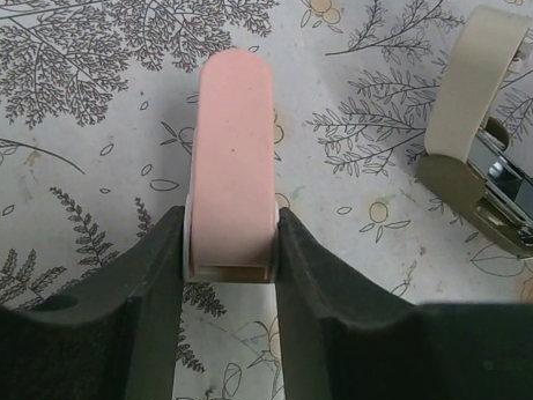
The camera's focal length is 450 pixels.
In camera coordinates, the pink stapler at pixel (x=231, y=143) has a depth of 5 inches.
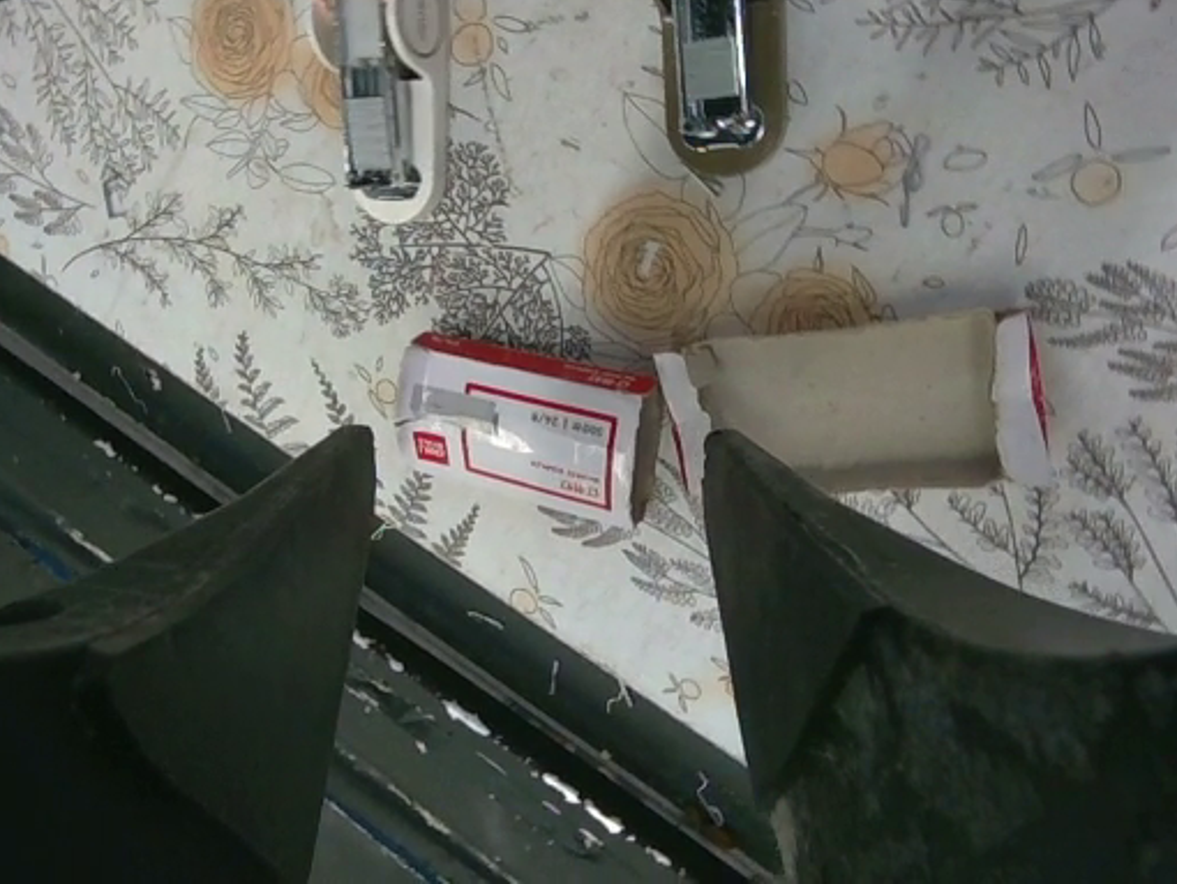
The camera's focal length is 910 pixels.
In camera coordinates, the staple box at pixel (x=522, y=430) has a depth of 9 inches.
